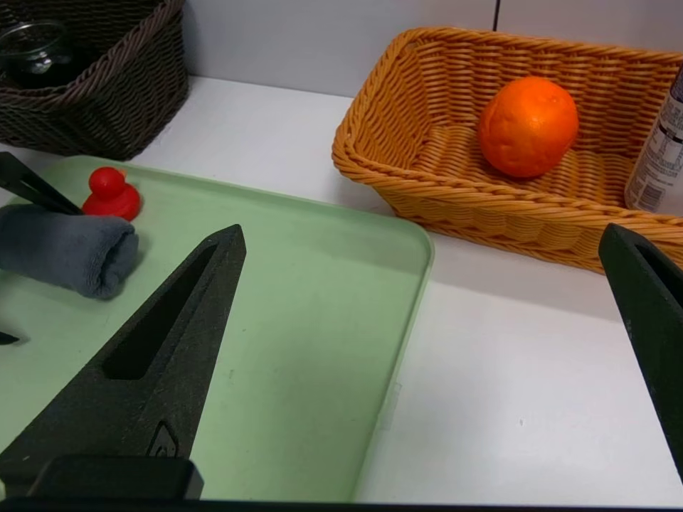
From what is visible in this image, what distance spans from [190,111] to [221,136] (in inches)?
2.54

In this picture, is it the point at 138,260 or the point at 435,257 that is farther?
the point at 138,260

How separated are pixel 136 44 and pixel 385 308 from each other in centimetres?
31.1

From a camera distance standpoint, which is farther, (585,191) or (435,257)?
(585,191)

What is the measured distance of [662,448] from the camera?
0.821 ft

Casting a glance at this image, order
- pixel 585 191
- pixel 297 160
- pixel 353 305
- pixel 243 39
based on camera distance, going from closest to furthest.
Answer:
pixel 353 305 → pixel 585 191 → pixel 297 160 → pixel 243 39

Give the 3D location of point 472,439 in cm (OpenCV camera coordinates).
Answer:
(7.8, 11.0, 26.9)

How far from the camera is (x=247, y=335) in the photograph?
0.33 m

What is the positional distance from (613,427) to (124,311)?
34.3 cm

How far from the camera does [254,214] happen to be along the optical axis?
0.40m

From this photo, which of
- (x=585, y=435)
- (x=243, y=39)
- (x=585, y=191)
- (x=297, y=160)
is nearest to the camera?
(x=585, y=435)

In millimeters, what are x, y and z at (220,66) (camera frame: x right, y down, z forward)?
(-135, -215, 535)

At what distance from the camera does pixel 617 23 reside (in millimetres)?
344

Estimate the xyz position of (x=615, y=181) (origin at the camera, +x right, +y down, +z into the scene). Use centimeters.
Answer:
(22.8, -6.2, 36.5)

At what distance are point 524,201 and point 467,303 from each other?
93 mm

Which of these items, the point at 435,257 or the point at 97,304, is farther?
the point at 97,304

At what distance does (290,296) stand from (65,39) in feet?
1.34

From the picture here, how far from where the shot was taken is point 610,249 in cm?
10.5

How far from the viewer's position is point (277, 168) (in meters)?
0.44

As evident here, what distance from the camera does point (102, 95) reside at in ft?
1.30

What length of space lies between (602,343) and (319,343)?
0.626 ft

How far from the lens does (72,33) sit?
0.54 m

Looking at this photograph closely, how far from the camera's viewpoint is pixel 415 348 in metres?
0.31
